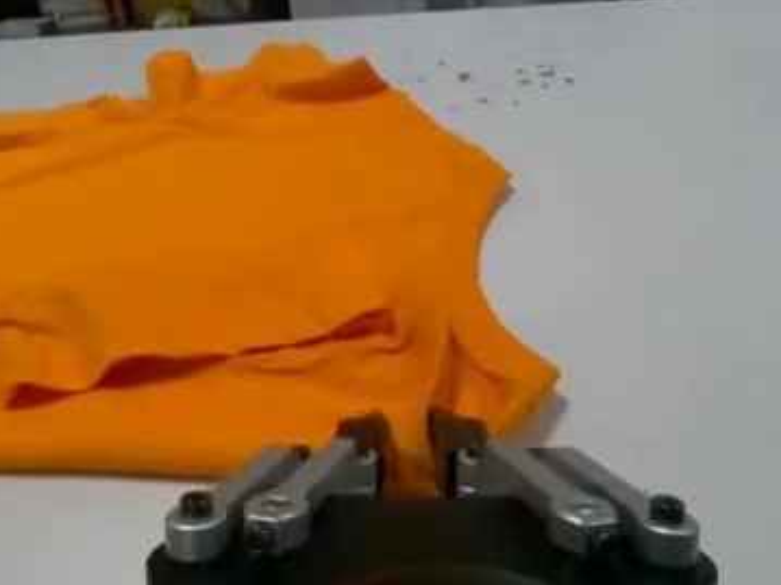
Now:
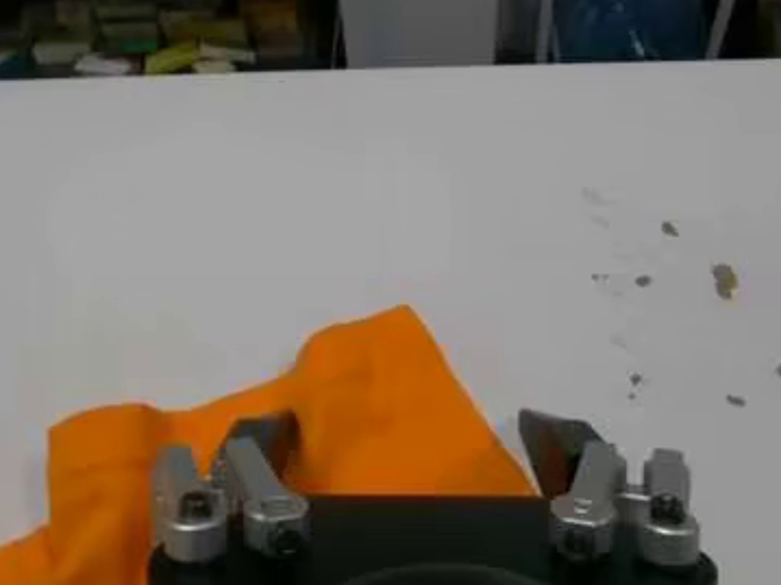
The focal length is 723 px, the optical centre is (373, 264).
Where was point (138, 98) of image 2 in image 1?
[140, 37]
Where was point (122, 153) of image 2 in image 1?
[130, 57]
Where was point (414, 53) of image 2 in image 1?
hidden
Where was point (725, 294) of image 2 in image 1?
[462, 81]
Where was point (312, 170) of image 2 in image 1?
[244, 56]
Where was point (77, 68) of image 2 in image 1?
hidden
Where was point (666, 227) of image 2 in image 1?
[439, 62]
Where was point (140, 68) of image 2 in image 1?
hidden
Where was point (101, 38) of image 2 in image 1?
hidden
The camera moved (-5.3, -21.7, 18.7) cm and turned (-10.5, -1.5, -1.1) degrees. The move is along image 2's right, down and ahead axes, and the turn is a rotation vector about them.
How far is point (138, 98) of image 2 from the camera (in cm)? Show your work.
Match in image 1: (140, 37)
Lens distortion: small
Without the rotation = (140, 37) rotated by (10.5, 1.5, 1.1) degrees = (149, -121)
Parallax in y = -121 - 98 = -219 px
Pixels from centre = -121 - 264 = -385 px
Depth = (focal length * move down - pixels from centre * move ahead) / parallax = (723 * (-21.7) - (-385) * 18.7) / (-219) = (-15689.1 - (-7199.5)) / (-219) = -8489.6 / (-219) = 38.8 cm
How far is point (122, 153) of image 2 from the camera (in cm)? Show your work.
Match in image 1: (130, 57)
Lens distortion: small
Without the rotation = (130, 57) rotated by (10.5, 1.5, 1.1) degrees = (139, -98)
Parallax in y = -98 - 153 = -251 px
Pixels from centre = -98 - 264 = -362 px
Depth = (focal length * move down - pixels from centre * move ahead) / parallax = (723 * (-21.7) - (-362) * 18.7) / (-251) = (-15689.1 - (-6769.4)) / (-251) = -8919.7 / (-251) = 35.5 cm
